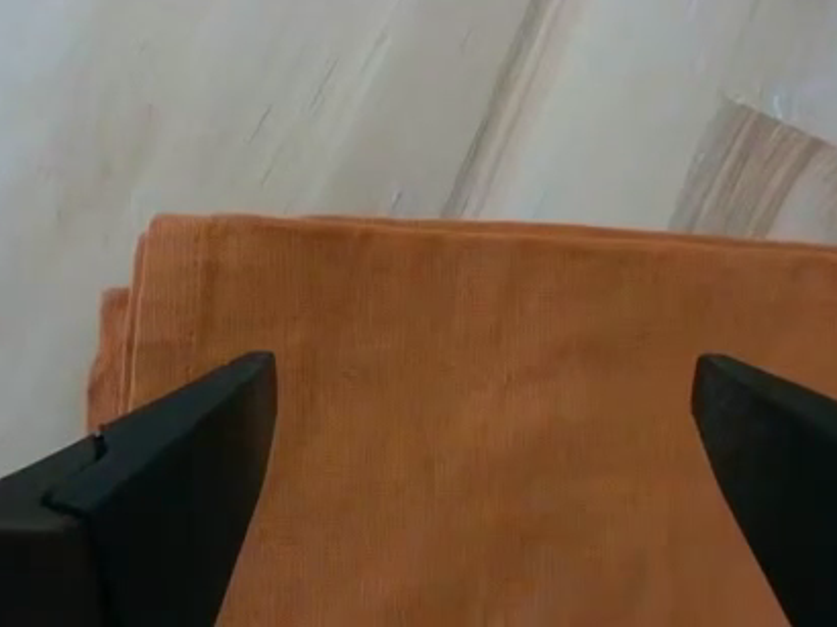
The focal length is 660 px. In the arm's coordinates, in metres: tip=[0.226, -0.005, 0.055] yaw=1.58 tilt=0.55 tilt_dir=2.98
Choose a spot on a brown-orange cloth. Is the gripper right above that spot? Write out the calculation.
Brown-orange cloth: pixel (493, 491)
Where the gripper would land: (449, 385)
Gap right in the image ≈ 0.010 m
Gap up in the image ≈ -0.025 m
Image right, in the arm's axes = (cos(yaw), sin(yaw)) = (cos(1.58), sin(1.58)) = (-0.009, 1.000)
Image up, in the arm's axes = (-sin(yaw), cos(yaw)) = (-1.000, -0.009)
Move = gap right × image right + gap up × image up = 0.010 × (-0.009, 1.000) + (-0.025) × (-1.000, -0.009) = (0.025, 0.010) m
New position = tip + move = (0.226, -0.005) + (0.025, 0.010) = (0.251, 0.005) m
Distance to move = √(0.025² + 0.010²) = 0.027 m
Lined up (within 0.02 m)? 0.027 ≥ 0.02, so no
